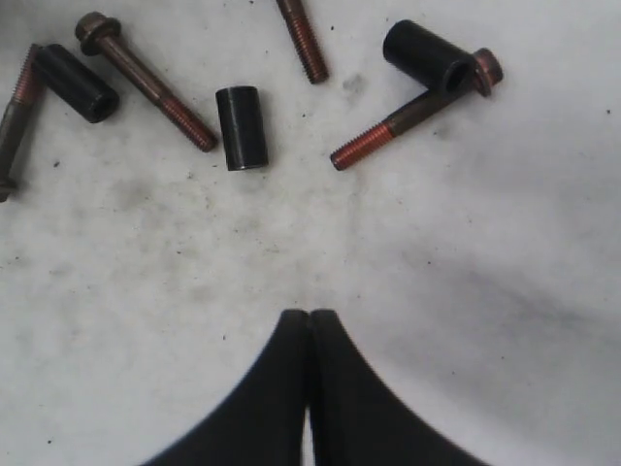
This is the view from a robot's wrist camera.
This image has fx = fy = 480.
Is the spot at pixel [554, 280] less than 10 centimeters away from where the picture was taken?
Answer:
No
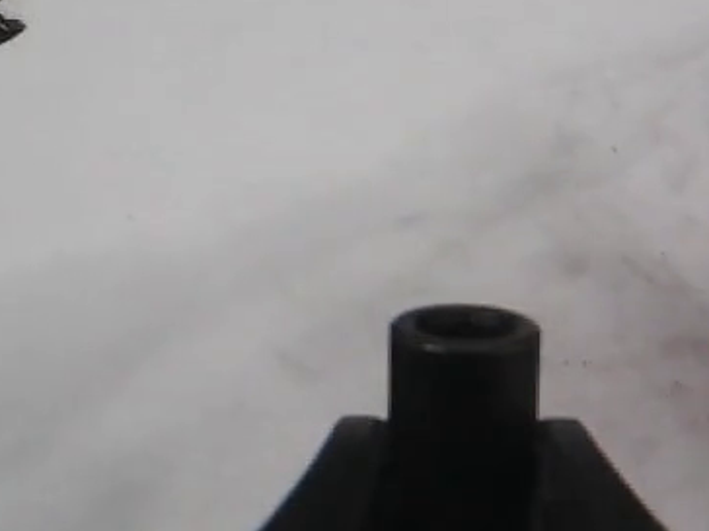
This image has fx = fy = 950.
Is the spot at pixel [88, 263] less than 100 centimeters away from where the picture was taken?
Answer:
Yes
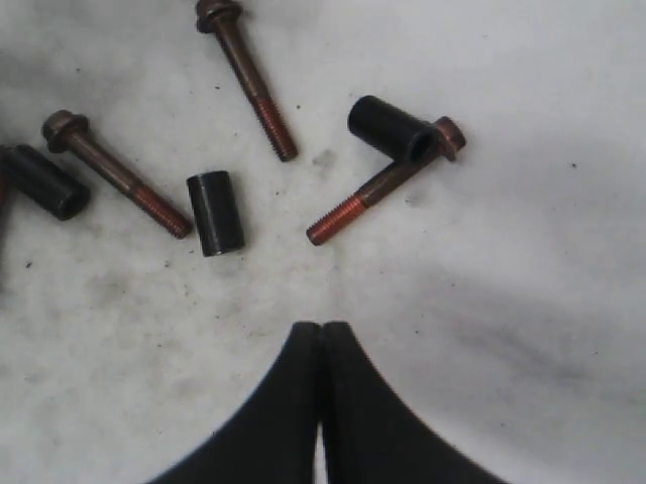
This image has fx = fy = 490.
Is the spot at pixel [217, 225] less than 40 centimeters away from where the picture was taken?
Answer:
Yes
